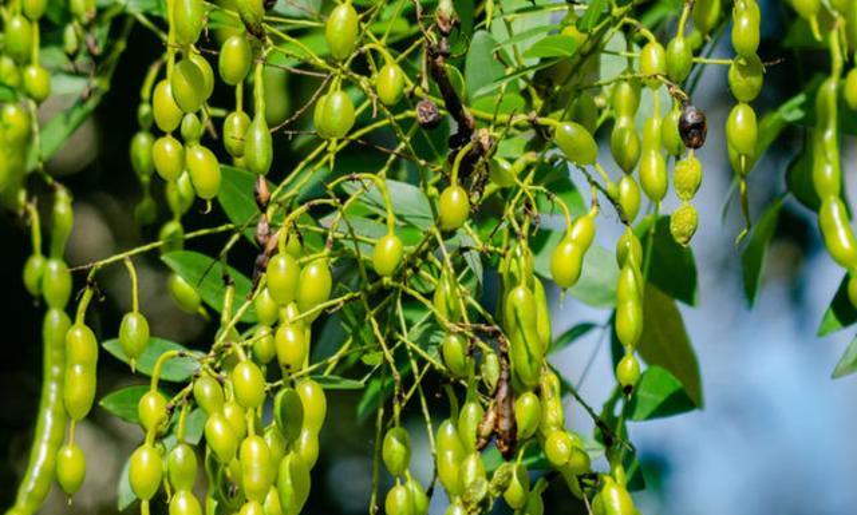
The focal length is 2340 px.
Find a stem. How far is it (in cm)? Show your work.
Location: (133, 284)
Edge pixels: (129, 257), (135, 312)
Size in pixels = √((135 - 129)² + (312 - 257)²) = 55 px
Physical size ≈ 1.4 cm
Distance = focal length × physical size / size in pixels = 2340 × 1.4 / 55 = 59.6 cm
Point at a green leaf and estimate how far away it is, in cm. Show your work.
Location: (668, 341)
Edge pixels: (646, 285), (700, 407)
Size in pixels = √((700 - 646)² + (407 - 285)²) = 133 px
Physical size ≈ 3.9 cm
Distance = focal length × physical size / size in pixels = 2340 × 3.9 / 133 = 68.6 cm
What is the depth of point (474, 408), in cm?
54.1
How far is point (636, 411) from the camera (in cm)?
64.5
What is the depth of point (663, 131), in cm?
55.9
